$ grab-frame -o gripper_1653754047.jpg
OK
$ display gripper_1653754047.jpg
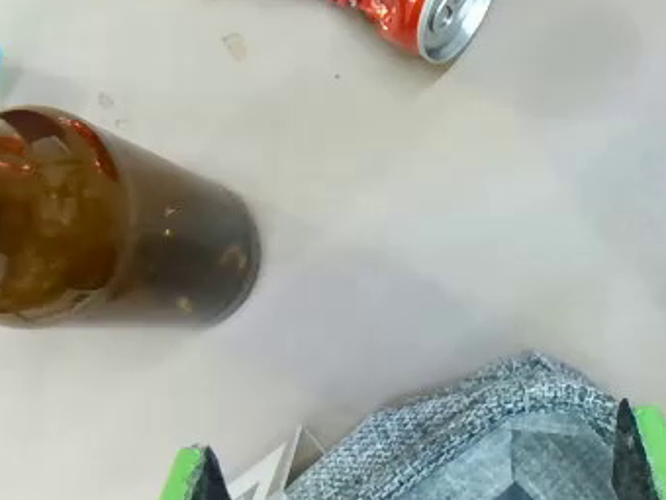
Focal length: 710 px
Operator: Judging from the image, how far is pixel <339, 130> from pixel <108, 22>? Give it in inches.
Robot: 4.6 in
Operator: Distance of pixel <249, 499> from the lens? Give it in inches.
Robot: 8.3 in
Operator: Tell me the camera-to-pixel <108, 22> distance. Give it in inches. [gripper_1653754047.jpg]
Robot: 11.1 in
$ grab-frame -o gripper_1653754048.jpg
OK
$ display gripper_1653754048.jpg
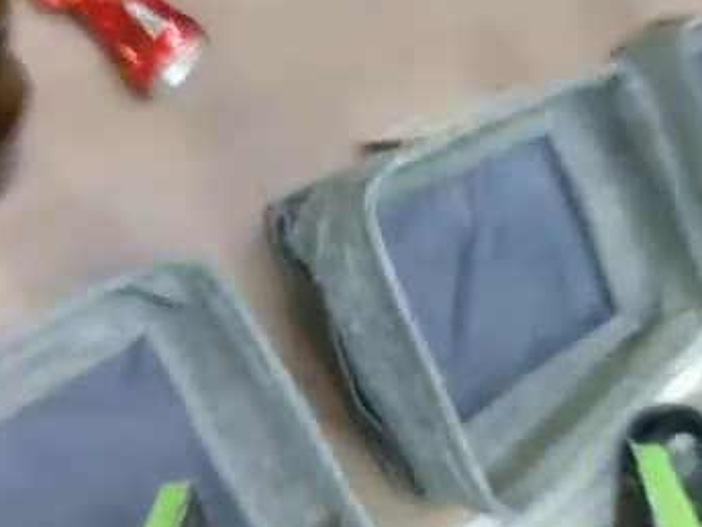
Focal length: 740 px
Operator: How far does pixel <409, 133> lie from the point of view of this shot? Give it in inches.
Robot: 20.6 in
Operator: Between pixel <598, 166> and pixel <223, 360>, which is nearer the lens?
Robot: Pixel <223, 360>
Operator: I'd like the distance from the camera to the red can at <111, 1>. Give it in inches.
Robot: 16.0 in
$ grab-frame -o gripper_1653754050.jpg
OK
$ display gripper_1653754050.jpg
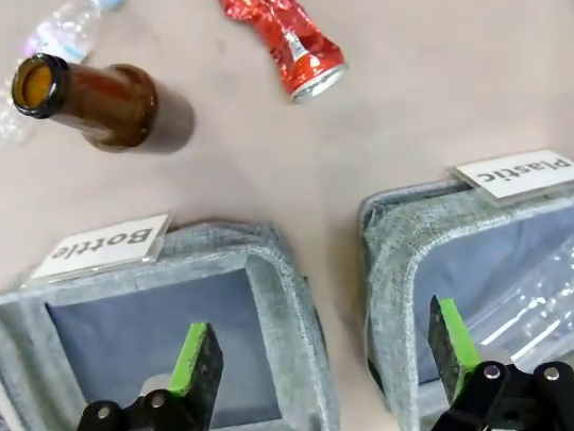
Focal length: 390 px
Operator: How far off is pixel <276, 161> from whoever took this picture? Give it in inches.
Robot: 12.5 in
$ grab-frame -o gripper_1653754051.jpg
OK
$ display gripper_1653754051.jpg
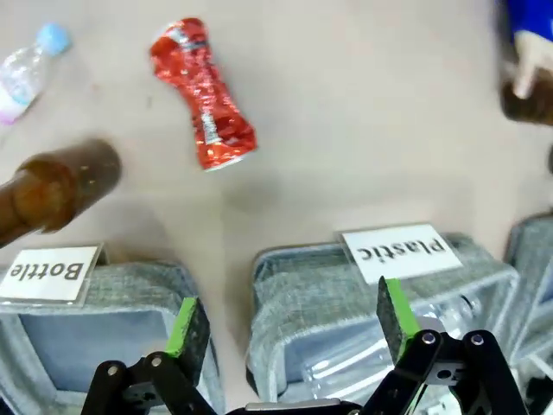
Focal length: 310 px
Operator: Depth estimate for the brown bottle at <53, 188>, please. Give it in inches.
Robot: 6.1 in
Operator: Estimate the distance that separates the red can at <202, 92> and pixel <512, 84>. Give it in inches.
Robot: 14.2 in
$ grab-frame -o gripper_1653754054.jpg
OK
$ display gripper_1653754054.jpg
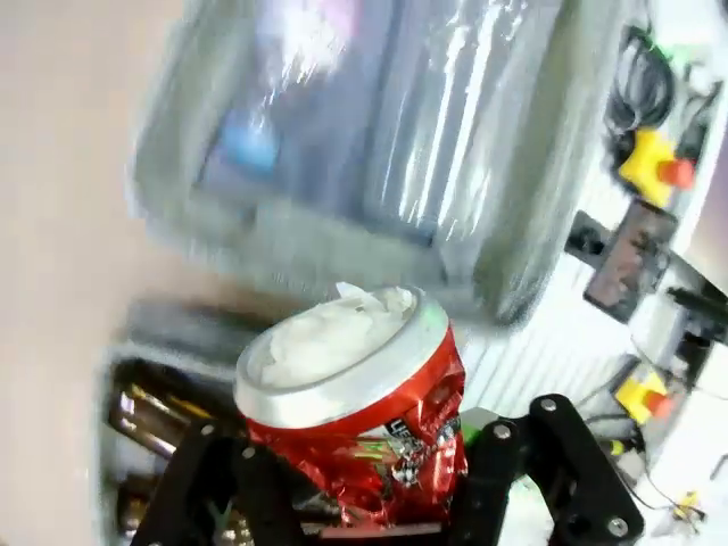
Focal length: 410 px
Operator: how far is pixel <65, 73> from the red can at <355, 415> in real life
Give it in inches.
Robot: 11.3 in
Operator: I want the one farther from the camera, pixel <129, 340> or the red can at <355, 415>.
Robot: Pixel <129, 340>
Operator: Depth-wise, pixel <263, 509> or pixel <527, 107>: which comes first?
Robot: Pixel <263, 509>
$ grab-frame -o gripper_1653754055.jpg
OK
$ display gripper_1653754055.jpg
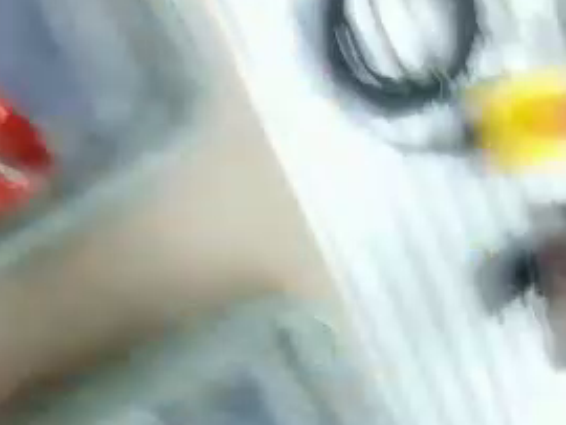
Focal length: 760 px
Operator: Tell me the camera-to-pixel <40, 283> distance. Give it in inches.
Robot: 14.1 in
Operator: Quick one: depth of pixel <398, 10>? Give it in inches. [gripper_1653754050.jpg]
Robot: 11.9 in
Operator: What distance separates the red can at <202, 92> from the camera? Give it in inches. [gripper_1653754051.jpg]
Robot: 8.7 in
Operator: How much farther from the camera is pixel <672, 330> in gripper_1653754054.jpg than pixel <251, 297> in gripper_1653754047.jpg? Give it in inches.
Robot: 12.7 in
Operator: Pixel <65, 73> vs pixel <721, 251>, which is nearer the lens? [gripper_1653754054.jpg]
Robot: Pixel <65, 73>
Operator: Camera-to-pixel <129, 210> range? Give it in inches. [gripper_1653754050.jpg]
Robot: 12.5 in
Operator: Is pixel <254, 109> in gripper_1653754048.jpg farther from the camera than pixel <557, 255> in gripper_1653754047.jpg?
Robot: Yes
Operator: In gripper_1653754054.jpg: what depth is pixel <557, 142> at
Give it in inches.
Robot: 8.9 in
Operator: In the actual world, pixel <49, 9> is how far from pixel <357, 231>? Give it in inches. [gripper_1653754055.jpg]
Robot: 12.2 in
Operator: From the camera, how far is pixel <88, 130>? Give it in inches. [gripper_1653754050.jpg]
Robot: 7.0 in
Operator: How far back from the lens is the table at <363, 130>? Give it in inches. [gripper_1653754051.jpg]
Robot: 11.6 in
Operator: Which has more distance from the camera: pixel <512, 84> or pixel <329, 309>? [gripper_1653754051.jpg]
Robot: Pixel <512, 84>
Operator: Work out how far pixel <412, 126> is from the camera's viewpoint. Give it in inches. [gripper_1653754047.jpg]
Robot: 9.7 in
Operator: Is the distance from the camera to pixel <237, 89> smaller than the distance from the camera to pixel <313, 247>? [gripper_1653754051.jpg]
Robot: Yes
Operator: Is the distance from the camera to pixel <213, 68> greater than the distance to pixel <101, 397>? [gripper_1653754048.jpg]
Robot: Yes
